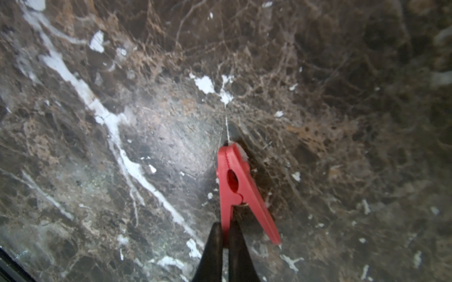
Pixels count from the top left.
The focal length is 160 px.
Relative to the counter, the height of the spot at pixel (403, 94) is 0.0 centimetres.
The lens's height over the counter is 8.5 centimetres.
